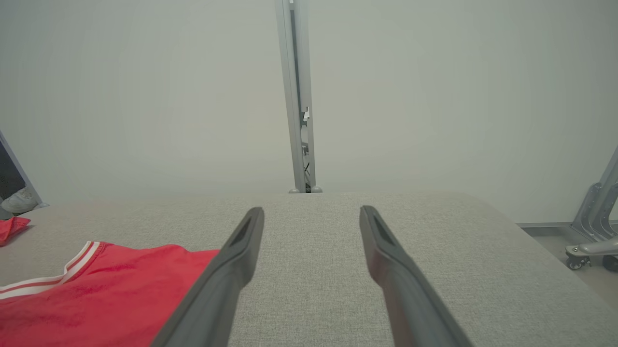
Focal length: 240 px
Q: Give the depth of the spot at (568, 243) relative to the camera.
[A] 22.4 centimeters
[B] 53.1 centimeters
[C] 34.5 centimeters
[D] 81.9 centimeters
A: D
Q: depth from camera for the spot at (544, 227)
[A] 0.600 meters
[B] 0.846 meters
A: B
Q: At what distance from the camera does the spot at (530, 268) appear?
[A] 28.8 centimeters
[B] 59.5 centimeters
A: A
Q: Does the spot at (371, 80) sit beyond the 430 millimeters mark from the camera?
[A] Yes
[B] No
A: A
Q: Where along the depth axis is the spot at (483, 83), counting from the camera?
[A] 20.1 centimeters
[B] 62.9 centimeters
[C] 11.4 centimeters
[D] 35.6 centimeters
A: B
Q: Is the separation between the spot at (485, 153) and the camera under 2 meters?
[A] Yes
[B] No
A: A
